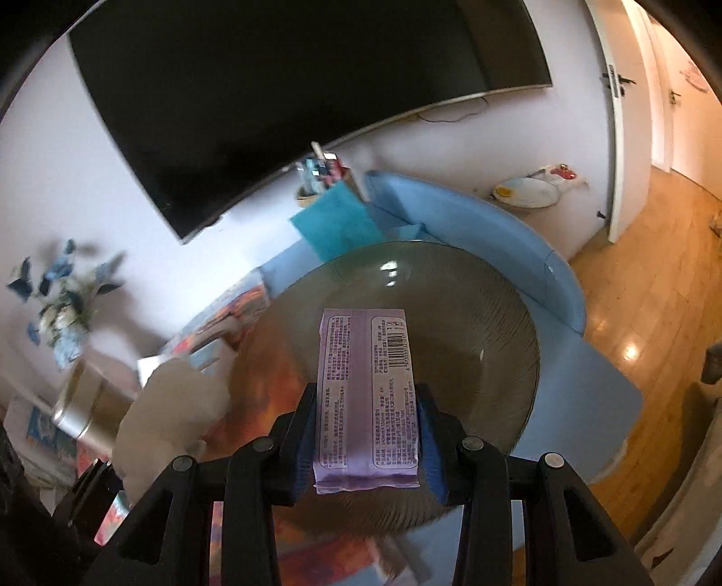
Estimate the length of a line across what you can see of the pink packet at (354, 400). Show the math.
True size ≈ 4.0 cm
Endpoints: (317, 401), (415, 400)
Size in pixels = sqrt((415 - 317)^2 + (401 - 400)^2) = 98 px
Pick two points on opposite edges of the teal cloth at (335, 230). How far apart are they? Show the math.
True size ≈ 9.3 cm
Endpoints: (313, 248), (365, 207)
Size in pixels = sqrt((365 - 313)^2 + (248 - 207)^2) = 66 px
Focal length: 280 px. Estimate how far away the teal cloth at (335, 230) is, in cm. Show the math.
Distance from the camera = focal length * true size / size in pixels = 280 * 9.3 / 66 = 39.5 cm
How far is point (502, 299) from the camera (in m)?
0.20
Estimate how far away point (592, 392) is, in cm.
18.0
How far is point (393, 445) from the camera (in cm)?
9.7
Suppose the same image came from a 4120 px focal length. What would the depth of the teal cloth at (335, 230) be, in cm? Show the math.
Distance from the camera = focal length * true size / size in pixels = 4120 * 9.3 / 66 = 580.5 cm
